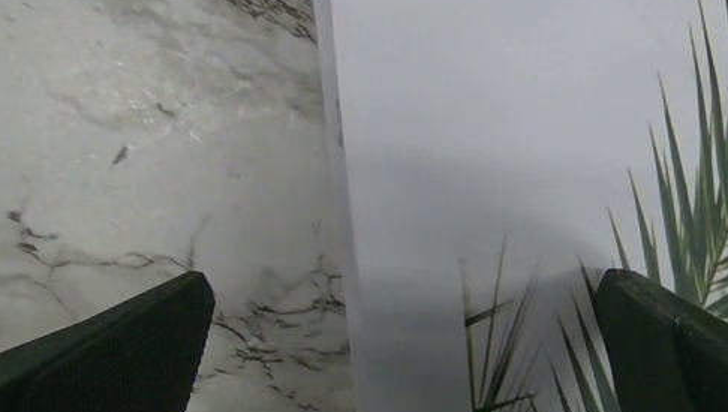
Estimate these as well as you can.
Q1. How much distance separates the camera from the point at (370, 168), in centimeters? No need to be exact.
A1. 14cm

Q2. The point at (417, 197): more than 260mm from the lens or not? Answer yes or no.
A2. no

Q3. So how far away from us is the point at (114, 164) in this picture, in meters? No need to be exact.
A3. 0.21m

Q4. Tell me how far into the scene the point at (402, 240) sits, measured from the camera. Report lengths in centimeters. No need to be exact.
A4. 14cm

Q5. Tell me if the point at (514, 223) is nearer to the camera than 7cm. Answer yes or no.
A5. no

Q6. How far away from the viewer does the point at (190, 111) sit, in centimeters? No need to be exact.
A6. 21cm

